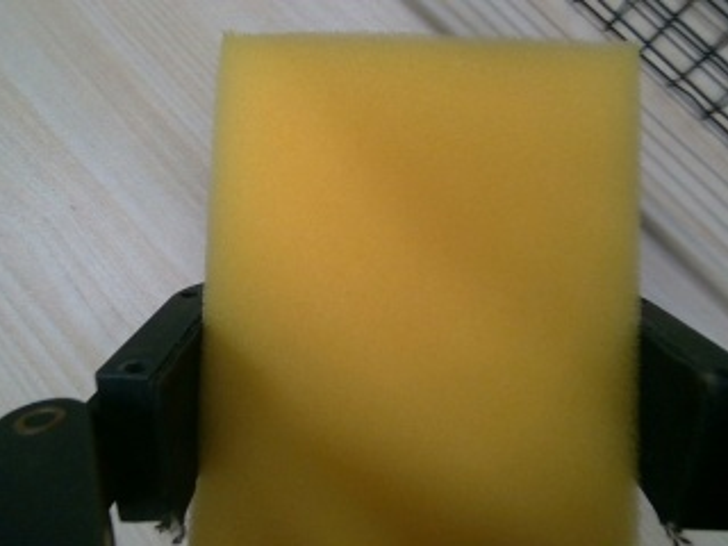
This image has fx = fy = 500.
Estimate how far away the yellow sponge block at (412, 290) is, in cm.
7.8
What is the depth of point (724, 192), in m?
0.14
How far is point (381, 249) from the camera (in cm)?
7.5
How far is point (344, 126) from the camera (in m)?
0.07
